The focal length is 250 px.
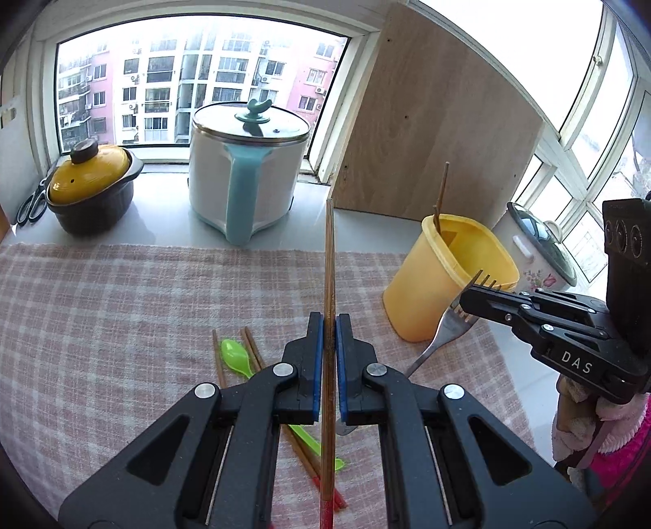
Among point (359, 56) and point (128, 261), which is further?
point (359, 56)

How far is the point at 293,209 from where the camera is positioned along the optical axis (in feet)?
1.424

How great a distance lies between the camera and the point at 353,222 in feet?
1.519

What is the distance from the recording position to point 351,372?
0.078 meters

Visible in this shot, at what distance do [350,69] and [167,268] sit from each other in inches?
17.31

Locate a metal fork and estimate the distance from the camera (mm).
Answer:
(443, 330), 168 mm

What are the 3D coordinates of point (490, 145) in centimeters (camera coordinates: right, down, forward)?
(38.5, -26.1, 45.4)

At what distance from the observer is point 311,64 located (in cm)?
37.8

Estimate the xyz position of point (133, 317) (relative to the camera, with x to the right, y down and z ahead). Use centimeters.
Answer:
(-21.7, 6.8, 21.4)

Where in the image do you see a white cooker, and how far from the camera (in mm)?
[536,248], 376 mm

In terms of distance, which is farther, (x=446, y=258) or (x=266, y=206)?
(x=266, y=206)

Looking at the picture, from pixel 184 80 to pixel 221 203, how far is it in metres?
0.301

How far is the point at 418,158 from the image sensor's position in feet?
1.459

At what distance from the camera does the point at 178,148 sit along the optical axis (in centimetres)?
42.1

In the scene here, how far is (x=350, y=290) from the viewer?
0.345 meters

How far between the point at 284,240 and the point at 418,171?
0.304 meters

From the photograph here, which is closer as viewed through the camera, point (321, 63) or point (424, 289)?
point (424, 289)

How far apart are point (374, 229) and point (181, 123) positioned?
17.70 inches

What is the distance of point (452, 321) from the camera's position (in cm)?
16.7

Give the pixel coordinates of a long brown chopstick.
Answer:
(329, 263)
